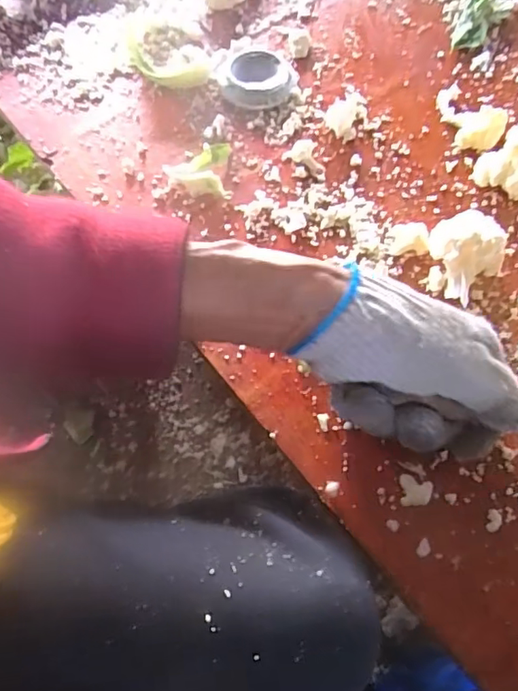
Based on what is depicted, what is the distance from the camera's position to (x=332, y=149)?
441mm

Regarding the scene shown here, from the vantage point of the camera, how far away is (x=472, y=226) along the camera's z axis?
35.9 centimetres

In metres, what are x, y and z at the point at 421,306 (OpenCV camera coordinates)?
(0.079, -0.017, 0.276)

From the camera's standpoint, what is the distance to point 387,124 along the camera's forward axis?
0.455 m

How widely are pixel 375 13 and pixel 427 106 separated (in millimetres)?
111

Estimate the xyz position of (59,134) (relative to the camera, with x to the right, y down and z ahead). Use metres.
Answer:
(-0.160, -0.164, 0.459)

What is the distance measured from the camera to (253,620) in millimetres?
201

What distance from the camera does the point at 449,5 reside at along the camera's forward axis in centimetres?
51.5

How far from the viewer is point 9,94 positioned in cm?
48.1

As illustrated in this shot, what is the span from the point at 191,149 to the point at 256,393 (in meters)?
0.209

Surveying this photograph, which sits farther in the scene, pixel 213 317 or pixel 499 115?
pixel 499 115

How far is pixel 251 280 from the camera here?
28.4 centimetres

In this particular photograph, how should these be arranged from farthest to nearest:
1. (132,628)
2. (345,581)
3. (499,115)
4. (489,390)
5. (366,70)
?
(366,70), (499,115), (489,390), (345,581), (132,628)

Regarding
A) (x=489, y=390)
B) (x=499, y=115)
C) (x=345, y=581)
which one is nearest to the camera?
(x=345, y=581)

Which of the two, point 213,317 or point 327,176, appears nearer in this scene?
point 213,317

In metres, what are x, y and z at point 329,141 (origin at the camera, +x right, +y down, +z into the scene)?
(0.052, -0.149, 0.444)

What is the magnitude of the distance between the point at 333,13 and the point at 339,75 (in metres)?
0.074

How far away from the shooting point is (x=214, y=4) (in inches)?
20.44

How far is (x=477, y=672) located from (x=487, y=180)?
326mm

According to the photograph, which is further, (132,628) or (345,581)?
(345,581)

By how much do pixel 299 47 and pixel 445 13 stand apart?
0.422ft

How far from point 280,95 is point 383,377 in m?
0.278

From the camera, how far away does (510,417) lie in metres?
0.287
